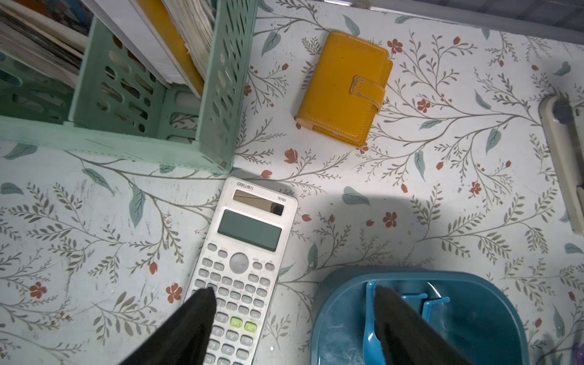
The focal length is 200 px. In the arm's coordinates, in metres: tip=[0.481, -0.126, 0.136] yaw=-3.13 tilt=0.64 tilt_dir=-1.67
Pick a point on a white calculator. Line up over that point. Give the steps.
White calculator: at (244, 246)
Where the gripper would land: (283, 256)
Offset right in the image: about -0.038 m
Offset up in the image: about 0.009 m
Image right, in the arm's axes = (cos(yaw), sin(yaw)) = (cos(-3.13), sin(-3.13)) = (-1.000, -0.012)
Image up, in the arm's axes = (-sin(yaw), cos(yaw)) = (0.012, -1.000)
Move = offset right * image right + offset up * image up = -0.038 * (-1.000, -0.012) + 0.009 * (0.012, -1.000) = (0.038, -0.009) m
Target = tip + move = (0.481, -0.126) + (0.038, -0.009) = (0.519, -0.135) m
Length of the move = sqrt(0.038^2 + (-0.009)^2) = 0.039 m
Lined up before the move (within 0.02 m)? 0.039 >= 0.02, so no
